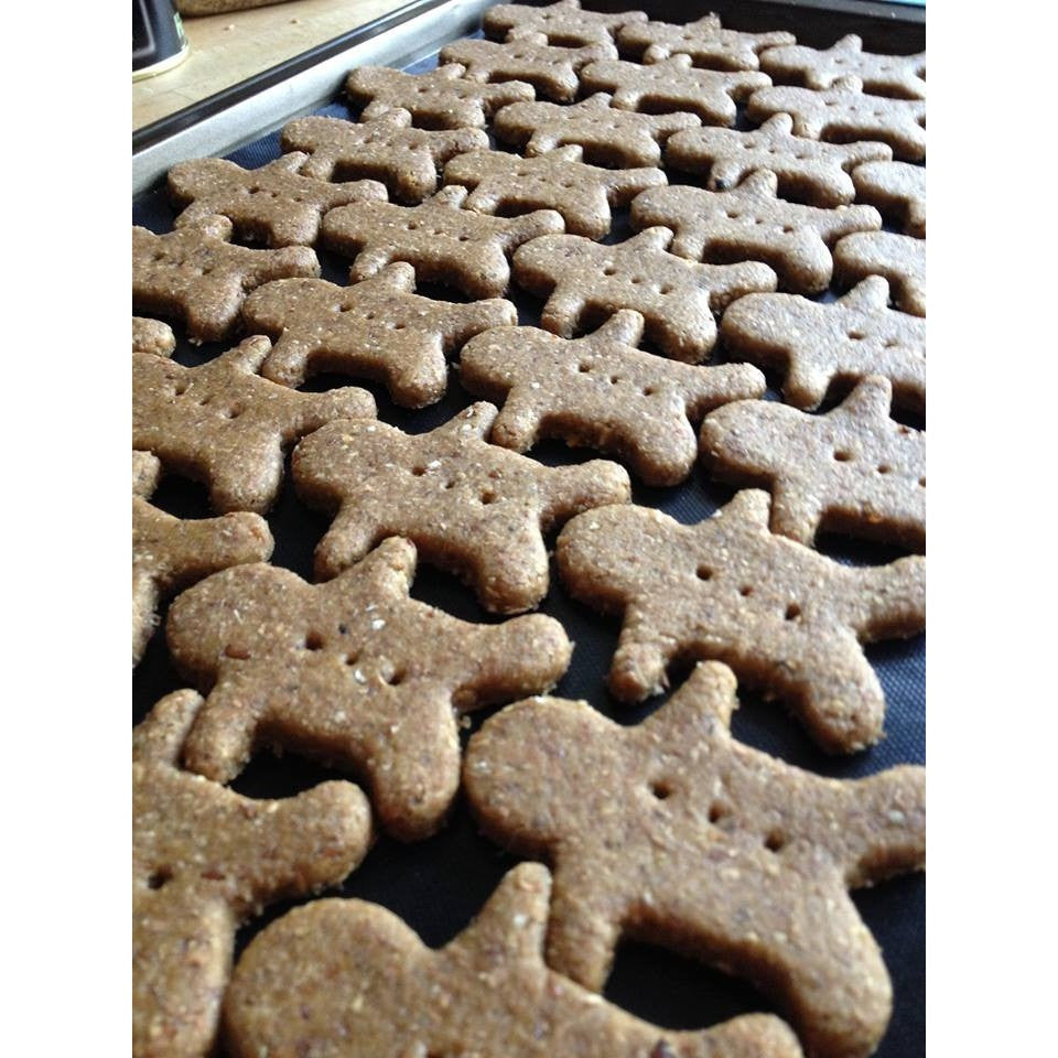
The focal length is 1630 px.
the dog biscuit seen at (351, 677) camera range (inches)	10.9
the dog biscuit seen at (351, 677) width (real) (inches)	1.9
